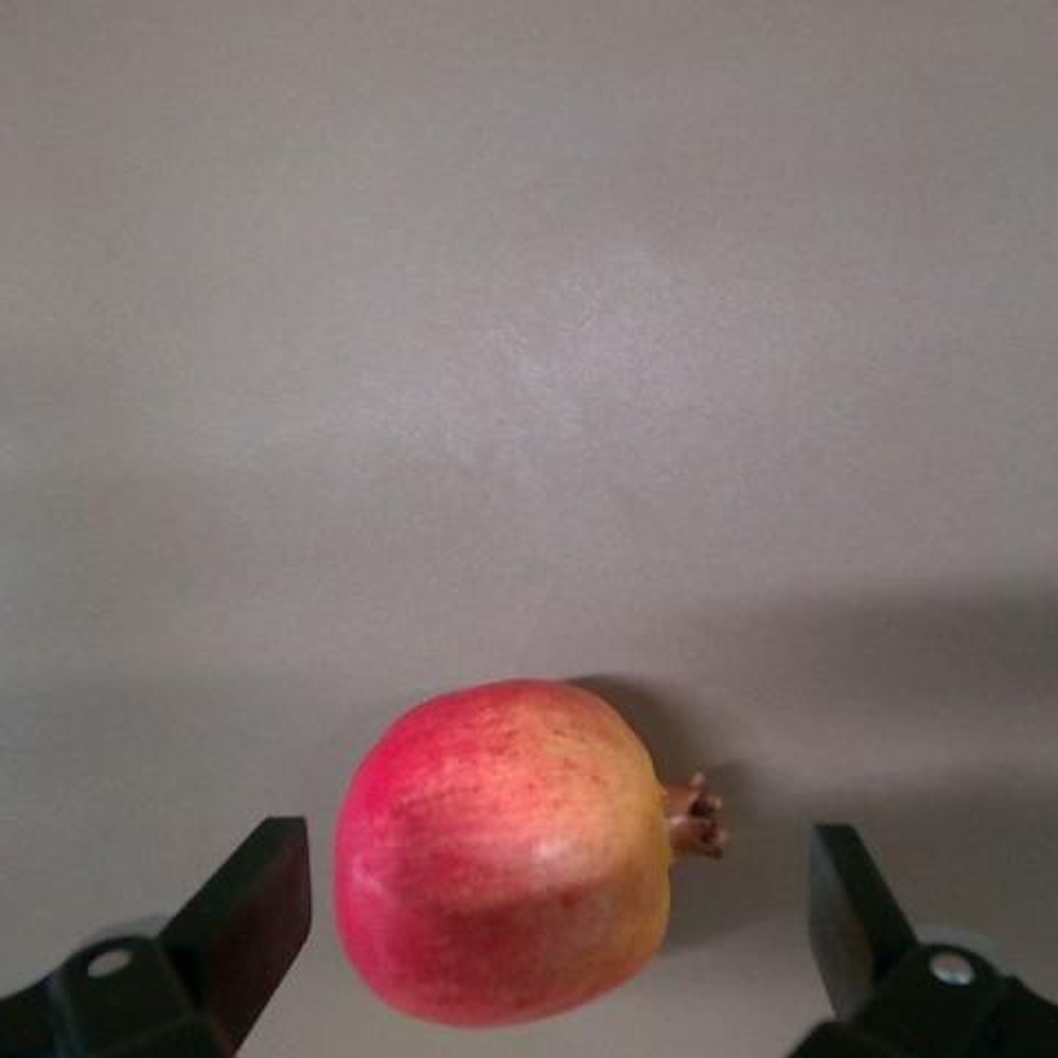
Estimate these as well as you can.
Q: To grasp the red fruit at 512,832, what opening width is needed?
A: 7.5 cm
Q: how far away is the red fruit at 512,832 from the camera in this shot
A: 17.1 cm
